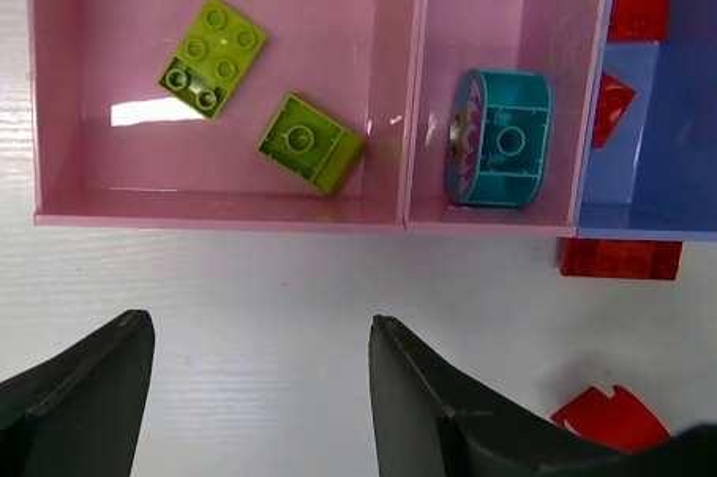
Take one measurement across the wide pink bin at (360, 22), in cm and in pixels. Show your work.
Actual size ≈ 22.3 cm
Edges: (33, 52), (596, 52)
Apparent size = 596 − 33 = 563 px
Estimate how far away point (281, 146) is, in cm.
30.0
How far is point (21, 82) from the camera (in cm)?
30.3
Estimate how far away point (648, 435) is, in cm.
28.4
